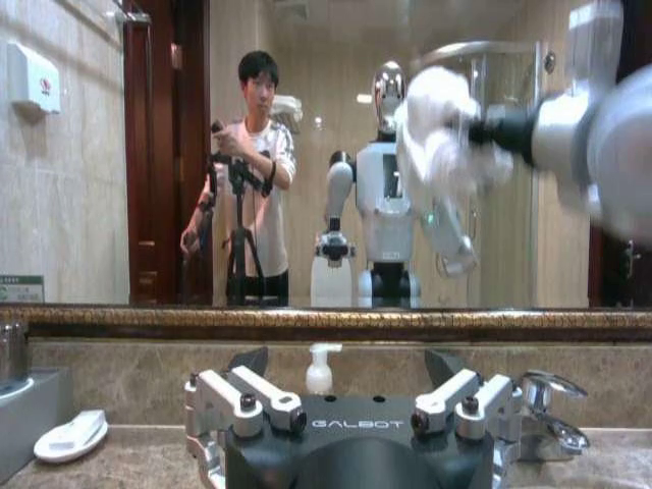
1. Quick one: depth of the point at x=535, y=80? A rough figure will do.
8 feet
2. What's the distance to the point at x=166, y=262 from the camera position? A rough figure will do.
6 feet
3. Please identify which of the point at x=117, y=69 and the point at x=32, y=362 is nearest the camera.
the point at x=32, y=362
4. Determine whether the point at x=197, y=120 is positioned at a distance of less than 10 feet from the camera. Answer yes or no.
yes
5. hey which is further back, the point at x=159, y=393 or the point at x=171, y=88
the point at x=171, y=88
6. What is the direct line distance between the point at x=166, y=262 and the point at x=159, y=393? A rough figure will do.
5 feet
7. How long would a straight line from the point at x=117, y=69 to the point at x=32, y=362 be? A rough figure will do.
3 feet
